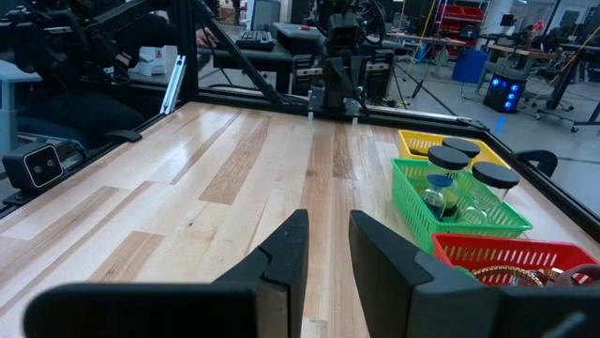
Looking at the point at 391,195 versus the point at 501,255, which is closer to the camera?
the point at 501,255

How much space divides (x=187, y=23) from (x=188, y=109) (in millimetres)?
192

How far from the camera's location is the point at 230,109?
0.74m

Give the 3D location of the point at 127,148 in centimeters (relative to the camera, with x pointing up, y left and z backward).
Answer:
(3.7, 28.8, -50.9)

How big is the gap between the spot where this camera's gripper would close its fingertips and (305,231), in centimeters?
2.4

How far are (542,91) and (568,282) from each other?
18.143ft

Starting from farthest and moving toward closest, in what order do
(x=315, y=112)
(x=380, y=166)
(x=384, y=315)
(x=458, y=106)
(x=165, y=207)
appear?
(x=458, y=106) → (x=315, y=112) → (x=380, y=166) → (x=165, y=207) → (x=384, y=315)

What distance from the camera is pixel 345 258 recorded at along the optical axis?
1.103 feet

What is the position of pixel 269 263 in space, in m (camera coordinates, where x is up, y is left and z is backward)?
(-0.020, 0.007, -0.067)

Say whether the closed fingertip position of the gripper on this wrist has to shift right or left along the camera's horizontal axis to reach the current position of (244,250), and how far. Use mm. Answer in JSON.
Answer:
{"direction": "left", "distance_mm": 71}

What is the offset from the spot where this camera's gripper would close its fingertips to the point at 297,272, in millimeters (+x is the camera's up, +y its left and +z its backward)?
(-5, 11, 39)

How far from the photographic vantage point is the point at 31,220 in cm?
33.7

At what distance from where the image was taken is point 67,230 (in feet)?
1.08

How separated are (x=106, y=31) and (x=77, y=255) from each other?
628mm

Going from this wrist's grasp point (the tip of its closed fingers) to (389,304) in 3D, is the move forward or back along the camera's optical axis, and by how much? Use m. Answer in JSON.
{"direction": "back", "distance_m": 0.039}

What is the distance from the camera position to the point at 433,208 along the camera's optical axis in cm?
38.7

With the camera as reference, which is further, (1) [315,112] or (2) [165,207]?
(1) [315,112]

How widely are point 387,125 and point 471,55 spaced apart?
4.87m

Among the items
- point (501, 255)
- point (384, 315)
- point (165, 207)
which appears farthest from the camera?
point (165, 207)

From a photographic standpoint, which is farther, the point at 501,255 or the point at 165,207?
the point at 165,207

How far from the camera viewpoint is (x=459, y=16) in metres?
4.36

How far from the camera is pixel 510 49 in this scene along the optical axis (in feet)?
13.64

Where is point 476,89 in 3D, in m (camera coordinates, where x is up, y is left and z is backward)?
(1.291, -2.824, -4.843)

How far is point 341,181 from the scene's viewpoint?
0.48 metres

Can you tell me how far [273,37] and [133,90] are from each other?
75.2 centimetres

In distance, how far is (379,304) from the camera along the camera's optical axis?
7.6 cm

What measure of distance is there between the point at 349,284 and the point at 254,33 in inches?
49.82
